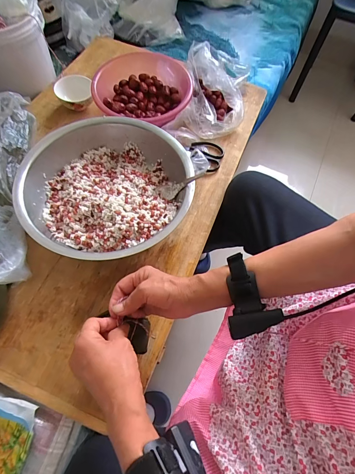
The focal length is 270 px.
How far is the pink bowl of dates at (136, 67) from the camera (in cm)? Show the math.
Endpoints: (91, 88), (192, 88)
True span ≈ 24.5 cm
Apparent span = 192 − 91 = 101 px
Depth = focal length × true span ÷ apparent span = 270 × 24.5 ÷ 101 = 65.5 cm
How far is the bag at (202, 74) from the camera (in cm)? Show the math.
Endpoints: (219, 50), (187, 145)
True span ≈ 24.6 cm
Apparent span = √((219 − 187)² + (145 − 50)²) = 100 px
Depth = focal length × true span ÷ apparent span = 270 × 24.6 ÷ 100 = 66.4 cm
